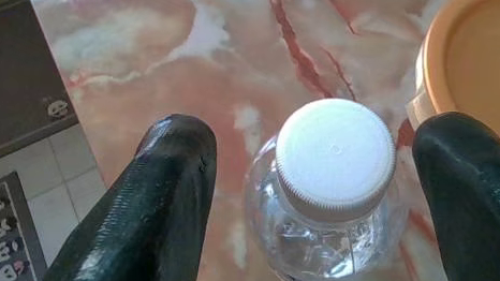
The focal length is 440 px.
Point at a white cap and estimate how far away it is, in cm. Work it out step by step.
Position in the image: (335, 152)
Opposite edges: (335, 99), (335, 221)
Size in the image = 221 - 99 = 122 px
Physical size: about 2.9 cm
Depth = focal length * physical size / size in the image = 440 * 2.9 / 122 = 10.5 cm
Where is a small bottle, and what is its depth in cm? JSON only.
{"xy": [325, 213], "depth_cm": 9.6}
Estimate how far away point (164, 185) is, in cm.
7.1
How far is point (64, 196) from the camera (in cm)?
95.4
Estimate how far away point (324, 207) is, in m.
0.094
